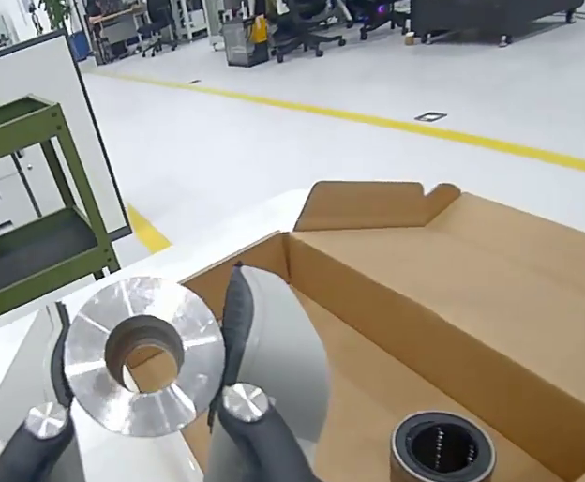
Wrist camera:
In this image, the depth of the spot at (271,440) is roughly 8.0cm.
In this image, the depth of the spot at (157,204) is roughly 222.1cm.
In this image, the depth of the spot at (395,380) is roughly 39.0cm.
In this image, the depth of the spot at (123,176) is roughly 264.7cm.
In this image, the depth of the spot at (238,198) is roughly 211.8cm.
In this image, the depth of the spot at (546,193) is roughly 178.3cm.
